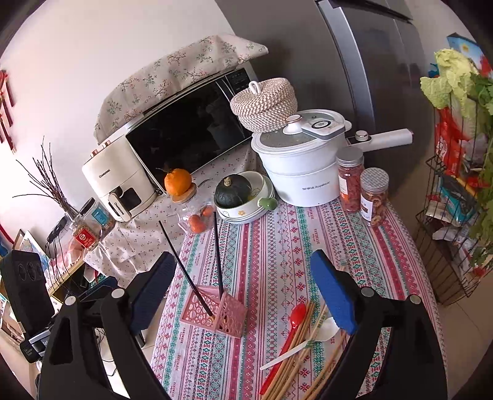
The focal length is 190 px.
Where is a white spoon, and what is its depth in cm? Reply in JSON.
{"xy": [329, 328], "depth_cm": 24.1}
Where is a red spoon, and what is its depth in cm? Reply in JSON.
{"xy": [298, 313], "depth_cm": 28.4}
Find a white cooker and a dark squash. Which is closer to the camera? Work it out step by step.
White cooker: at (296, 154), depth ≈ 34.8 cm
Dark squash: at (233, 190), depth ≈ 48.4 cm
Depths: 34.8 < 48.4
Closer to the camera: white cooker
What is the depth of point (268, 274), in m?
0.38
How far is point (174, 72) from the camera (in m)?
0.43
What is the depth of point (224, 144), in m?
0.63
